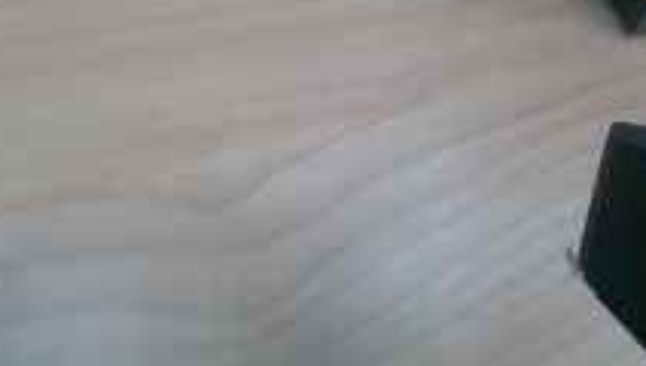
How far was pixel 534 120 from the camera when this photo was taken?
181 millimetres

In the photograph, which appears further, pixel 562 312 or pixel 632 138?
pixel 562 312

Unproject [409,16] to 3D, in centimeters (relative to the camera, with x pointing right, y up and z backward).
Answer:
(2.4, 4.8, -19.5)

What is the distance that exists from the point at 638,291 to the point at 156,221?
89mm

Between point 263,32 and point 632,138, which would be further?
point 263,32

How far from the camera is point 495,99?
182mm

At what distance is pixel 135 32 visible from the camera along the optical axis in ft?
0.558

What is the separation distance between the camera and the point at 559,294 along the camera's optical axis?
154 mm

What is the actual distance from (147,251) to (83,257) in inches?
0.52

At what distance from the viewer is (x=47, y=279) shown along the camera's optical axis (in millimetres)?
128

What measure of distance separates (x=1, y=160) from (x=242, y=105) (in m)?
0.059

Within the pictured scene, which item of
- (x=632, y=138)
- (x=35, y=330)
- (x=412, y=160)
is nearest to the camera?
(x=632, y=138)

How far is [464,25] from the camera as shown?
0.197 metres

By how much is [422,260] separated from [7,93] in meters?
0.105

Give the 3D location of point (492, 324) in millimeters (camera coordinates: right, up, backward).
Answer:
(34, -29, -146)

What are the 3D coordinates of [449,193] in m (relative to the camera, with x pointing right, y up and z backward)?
(0.028, -0.002, -0.162)

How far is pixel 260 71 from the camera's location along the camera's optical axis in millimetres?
171

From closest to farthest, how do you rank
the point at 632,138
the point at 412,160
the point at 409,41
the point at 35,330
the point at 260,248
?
the point at 632,138, the point at 35,330, the point at 260,248, the point at 412,160, the point at 409,41

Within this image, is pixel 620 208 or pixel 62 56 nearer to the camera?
pixel 620 208

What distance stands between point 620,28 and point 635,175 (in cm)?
13.2

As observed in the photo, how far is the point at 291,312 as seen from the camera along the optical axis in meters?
0.137

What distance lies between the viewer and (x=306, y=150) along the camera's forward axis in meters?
0.160

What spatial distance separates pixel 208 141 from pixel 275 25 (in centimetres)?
4.5
